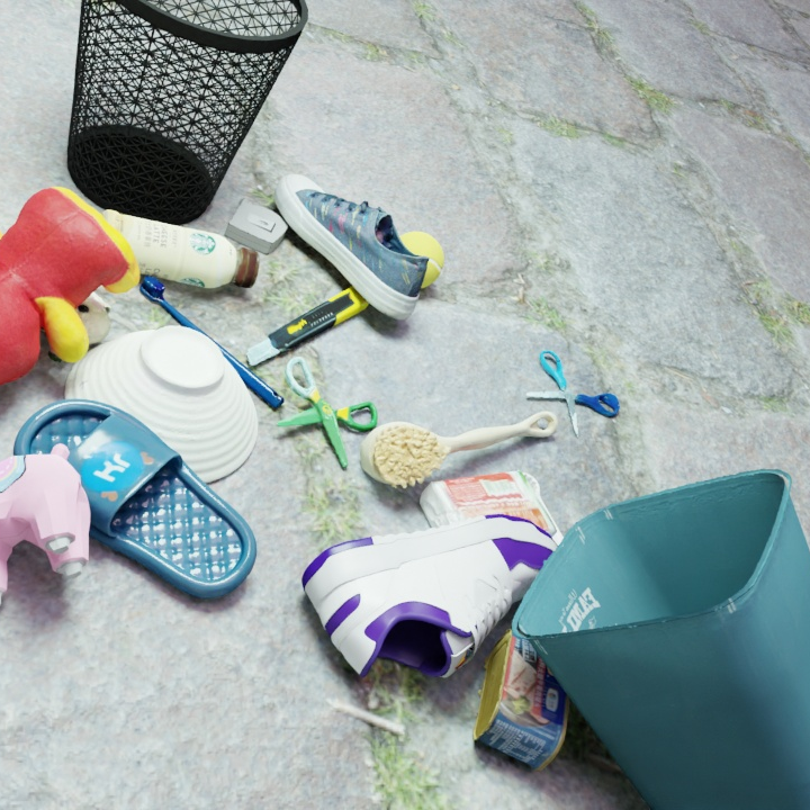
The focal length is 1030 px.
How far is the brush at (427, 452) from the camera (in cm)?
102.0
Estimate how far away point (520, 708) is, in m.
0.804
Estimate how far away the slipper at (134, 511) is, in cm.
81.3
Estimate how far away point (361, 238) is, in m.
1.109
